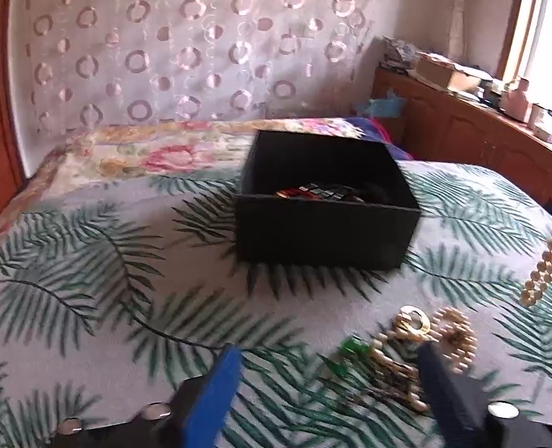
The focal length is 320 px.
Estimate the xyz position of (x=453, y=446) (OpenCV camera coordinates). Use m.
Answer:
(0.045, 0.058, 0.059)

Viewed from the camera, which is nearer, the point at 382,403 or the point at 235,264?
the point at 382,403

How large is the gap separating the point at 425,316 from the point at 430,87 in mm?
1802

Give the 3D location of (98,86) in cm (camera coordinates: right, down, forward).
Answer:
(-112.5, -87.6, 163.9)

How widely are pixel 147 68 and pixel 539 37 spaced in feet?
7.809

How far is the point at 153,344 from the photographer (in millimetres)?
174

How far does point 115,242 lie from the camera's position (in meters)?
0.249

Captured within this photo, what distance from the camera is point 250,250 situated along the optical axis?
227 mm

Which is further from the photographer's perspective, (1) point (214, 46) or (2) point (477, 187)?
(1) point (214, 46)

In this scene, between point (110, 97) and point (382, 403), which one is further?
point (110, 97)

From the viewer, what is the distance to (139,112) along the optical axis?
71.96 inches

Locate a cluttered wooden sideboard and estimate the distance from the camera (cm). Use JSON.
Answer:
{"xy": [487, 120], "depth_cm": 123.9}

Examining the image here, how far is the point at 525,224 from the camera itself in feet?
1.018

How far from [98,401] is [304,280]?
15.8 centimetres

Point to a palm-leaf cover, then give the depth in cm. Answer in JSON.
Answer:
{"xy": [96, 302], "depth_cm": 19.7}

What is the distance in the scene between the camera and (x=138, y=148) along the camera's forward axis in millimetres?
1136

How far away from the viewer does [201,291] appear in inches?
8.30

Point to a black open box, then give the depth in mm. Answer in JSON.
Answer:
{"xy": [325, 219], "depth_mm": 207}

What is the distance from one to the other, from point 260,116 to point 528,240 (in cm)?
198.5

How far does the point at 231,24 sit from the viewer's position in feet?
5.501
